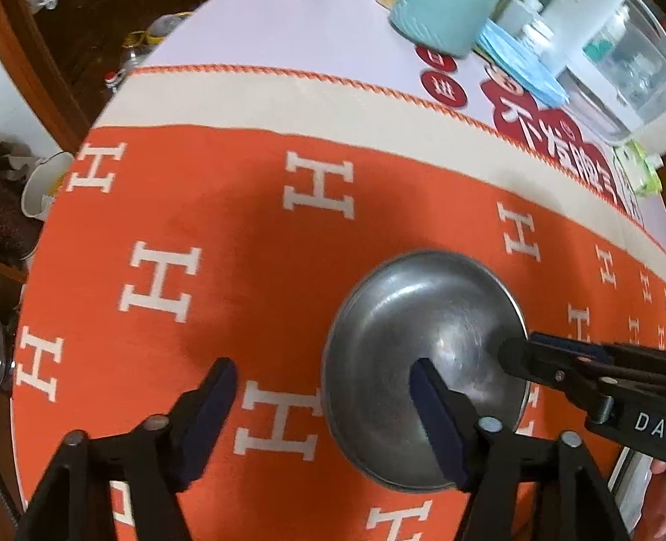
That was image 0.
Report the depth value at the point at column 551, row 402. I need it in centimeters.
18.9
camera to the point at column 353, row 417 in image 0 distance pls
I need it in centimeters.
11.4
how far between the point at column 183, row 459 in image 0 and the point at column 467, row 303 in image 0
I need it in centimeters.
13.9
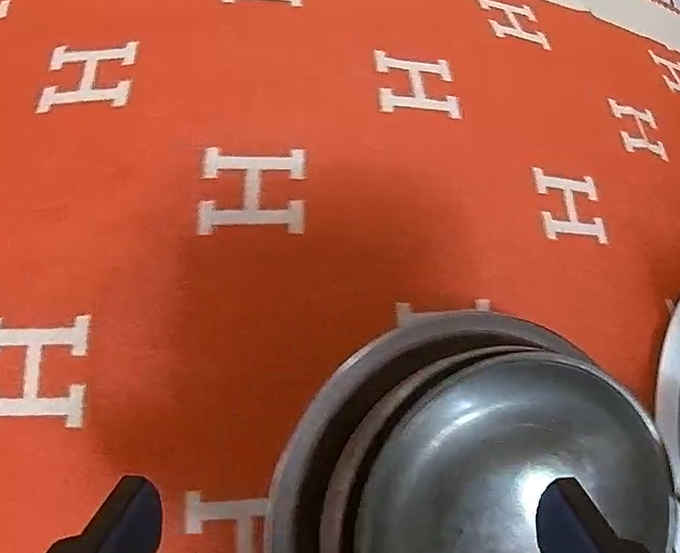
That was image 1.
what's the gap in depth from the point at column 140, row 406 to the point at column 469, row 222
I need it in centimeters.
6.9
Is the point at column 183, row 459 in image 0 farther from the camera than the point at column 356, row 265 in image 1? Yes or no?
No
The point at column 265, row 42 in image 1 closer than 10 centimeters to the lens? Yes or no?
No
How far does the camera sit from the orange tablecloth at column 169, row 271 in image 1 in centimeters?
21.7
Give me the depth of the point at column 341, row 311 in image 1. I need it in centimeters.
22.9
